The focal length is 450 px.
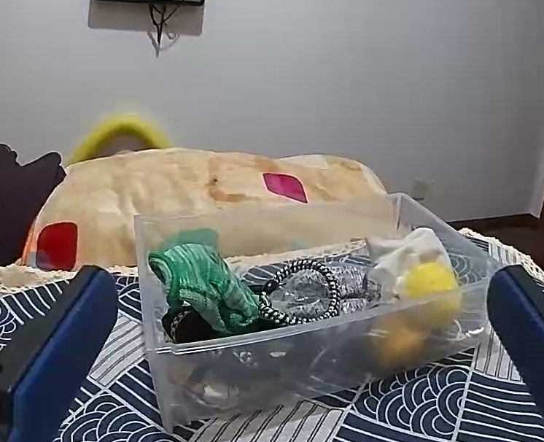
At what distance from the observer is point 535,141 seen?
214.6 cm

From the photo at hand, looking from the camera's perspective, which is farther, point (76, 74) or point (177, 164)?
point (76, 74)

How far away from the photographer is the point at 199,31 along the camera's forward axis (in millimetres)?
1498

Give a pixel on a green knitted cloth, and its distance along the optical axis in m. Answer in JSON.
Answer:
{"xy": [201, 279], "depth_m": 0.262}

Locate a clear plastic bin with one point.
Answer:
[230, 381]

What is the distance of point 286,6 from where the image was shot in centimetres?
153.8

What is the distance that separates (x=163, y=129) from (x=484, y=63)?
1.489m

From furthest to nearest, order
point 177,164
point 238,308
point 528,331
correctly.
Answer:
point 177,164 > point 238,308 > point 528,331

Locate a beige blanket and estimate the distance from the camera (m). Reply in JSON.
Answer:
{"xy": [215, 190], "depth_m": 0.842}

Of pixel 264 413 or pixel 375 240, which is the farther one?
pixel 375 240

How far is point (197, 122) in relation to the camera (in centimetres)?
163.3

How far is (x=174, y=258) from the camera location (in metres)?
0.266

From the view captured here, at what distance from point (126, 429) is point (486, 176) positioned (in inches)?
88.51

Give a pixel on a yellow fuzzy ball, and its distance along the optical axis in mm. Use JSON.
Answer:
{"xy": [431, 284], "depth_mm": 302}

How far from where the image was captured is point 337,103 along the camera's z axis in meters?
1.750

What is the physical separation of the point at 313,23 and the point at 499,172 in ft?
4.244

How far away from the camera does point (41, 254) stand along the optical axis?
0.659m

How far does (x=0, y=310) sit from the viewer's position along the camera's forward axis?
1.111 feet

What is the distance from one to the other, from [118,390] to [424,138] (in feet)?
6.180

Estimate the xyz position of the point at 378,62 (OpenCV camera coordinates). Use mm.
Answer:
(438, -645, 1721)

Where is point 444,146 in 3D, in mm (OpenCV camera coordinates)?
(808, -335, 1975)
